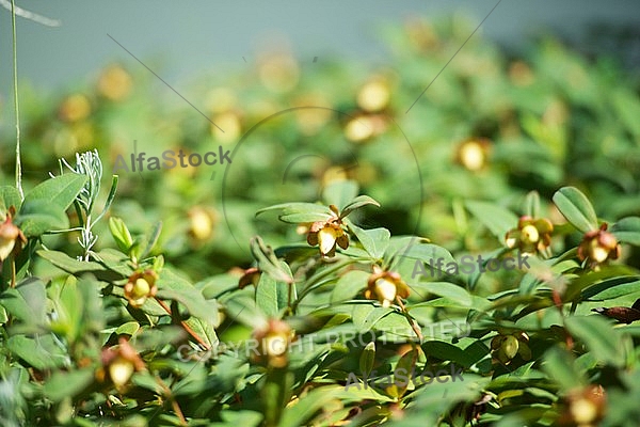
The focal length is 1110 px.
> The green leaf at (77,265): how long in cm? Round it. Reply in plain English.
I'd say 5 centimetres.
> Width across the small yellow flower at (273,344), please. Give it in cm. Round it. Reply in plain English.
My estimate is 2 centimetres.
> How much length does the fine hairy sprout at (89,196) have in cm? Round it. Reply in plain English.
Probably 6 centimetres.
